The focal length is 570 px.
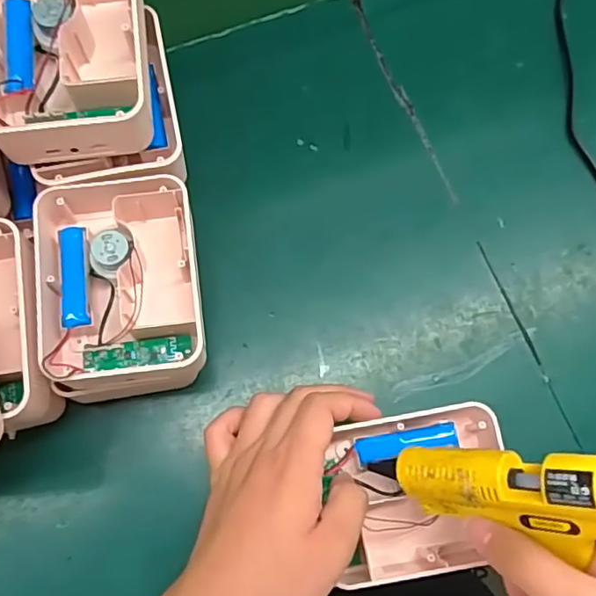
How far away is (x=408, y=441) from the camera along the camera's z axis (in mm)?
382

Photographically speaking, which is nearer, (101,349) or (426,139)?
(101,349)

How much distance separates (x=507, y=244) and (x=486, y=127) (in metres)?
0.101

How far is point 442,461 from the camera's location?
325 millimetres

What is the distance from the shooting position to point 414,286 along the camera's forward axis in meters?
0.447

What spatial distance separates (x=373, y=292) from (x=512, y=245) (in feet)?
0.379

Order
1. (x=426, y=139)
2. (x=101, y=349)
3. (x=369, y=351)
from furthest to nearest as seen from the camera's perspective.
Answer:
1. (x=426, y=139)
2. (x=369, y=351)
3. (x=101, y=349)

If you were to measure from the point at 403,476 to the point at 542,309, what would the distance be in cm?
18.7

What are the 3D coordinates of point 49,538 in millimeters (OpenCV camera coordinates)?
(-170, 165, 373)

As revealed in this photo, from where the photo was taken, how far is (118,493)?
15.37 inches

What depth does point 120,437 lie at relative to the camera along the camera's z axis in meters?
0.403

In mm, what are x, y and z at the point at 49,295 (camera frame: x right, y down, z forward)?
(-155, -1, 348)

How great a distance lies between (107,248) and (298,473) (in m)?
0.181

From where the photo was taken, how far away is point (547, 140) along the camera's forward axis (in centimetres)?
48.5

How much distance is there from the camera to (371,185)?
18.47 inches

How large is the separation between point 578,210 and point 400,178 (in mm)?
140

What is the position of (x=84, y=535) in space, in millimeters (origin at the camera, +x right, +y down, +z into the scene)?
(-147, 165, 378)

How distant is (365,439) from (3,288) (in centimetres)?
26.7

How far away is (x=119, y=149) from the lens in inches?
14.28

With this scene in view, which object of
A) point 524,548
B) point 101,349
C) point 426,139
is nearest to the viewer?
point 524,548

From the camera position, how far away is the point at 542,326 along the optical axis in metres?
0.444

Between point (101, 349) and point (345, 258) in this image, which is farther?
point (345, 258)
